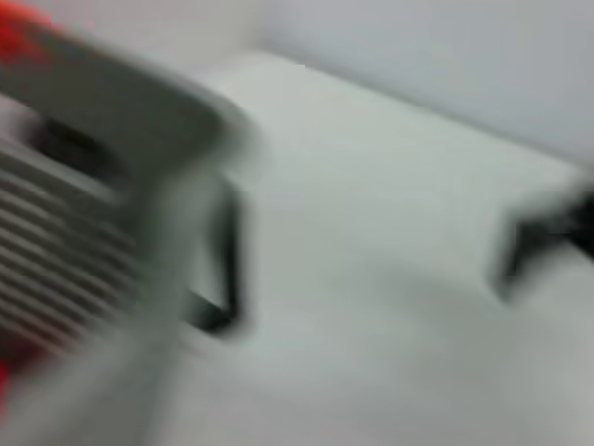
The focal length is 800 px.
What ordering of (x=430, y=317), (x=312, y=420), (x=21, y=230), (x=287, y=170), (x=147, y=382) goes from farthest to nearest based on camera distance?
(x=287, y=170) > (x=430, y=317) > (x=312, y=420) > (x=21, y=230) > (x=147, y=382)

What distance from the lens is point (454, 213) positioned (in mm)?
666

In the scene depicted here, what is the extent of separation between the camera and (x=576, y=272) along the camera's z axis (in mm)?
620

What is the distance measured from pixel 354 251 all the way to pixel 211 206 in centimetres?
35.5

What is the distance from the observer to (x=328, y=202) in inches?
25.39

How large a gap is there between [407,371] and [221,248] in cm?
15.4

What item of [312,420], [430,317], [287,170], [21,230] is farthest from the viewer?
[287,170]

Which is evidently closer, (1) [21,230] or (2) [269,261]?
(1) [21,230]

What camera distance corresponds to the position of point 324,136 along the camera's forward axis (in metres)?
0.74

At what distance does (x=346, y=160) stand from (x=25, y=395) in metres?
0.52

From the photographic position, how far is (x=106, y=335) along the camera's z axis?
0.23m

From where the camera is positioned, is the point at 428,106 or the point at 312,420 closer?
the point at 312,420

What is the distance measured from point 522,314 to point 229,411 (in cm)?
23.6

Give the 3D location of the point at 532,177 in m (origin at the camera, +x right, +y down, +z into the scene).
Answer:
(0.223, -0.043, 0.753)

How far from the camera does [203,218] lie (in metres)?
0.24

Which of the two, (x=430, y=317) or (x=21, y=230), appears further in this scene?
(x=430, y=317)

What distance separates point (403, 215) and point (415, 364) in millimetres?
184

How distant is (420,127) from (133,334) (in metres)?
0.61

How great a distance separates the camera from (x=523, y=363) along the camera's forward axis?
0.51 metres

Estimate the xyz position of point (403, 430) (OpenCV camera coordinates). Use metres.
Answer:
(0.059, 0.116, 0.441)

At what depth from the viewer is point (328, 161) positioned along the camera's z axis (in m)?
0.70

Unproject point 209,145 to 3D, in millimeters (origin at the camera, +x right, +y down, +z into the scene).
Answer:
(-32, -29, 302)

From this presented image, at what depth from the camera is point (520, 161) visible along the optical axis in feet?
2.55
